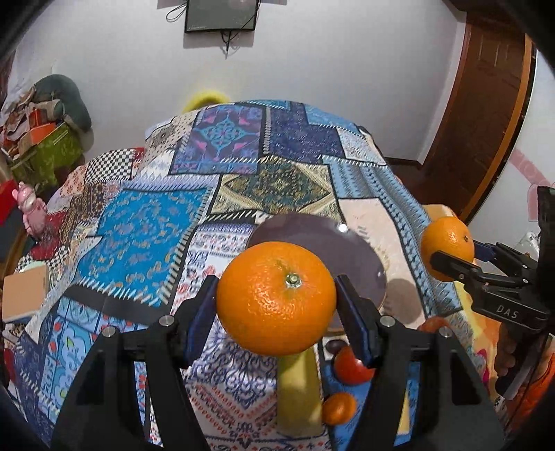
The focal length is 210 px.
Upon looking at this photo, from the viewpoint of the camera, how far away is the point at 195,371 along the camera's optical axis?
157 mm

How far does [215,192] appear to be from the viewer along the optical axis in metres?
0.389

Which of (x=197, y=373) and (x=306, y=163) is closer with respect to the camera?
(x=197, y=373)

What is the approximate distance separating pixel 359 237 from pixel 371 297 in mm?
108

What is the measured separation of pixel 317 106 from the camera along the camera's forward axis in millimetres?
1337

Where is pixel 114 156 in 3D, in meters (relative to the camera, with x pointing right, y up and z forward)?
(-0.633, 0.259, 0.612)

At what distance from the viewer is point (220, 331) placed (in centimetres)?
19.8

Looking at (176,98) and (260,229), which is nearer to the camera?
(260,229)

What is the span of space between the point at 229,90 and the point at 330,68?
2.267 ft

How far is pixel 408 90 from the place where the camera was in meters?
1.316

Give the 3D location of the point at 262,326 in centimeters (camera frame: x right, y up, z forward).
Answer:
(-0.7, -4.5, 8.5)

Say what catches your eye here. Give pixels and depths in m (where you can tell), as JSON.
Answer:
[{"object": "yellow banana", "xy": [298, 392], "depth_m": 0.134}, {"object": "white wall", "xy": [330, 69], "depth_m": 1.139}, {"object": "red tomato", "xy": [350, 368], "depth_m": 0.154}, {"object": "patchwork blanket", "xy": [146, 236], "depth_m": 0.281}, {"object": "small tangerine", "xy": [338, 408]}, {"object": "dark plum", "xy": [335, 346], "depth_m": 0.192}]

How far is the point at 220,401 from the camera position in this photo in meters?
0.138

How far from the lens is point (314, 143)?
0.513 m

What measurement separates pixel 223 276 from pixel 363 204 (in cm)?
36.0

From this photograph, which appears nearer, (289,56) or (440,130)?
(289,56)

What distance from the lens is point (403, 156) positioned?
1888 mm

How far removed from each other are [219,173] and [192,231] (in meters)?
0.175
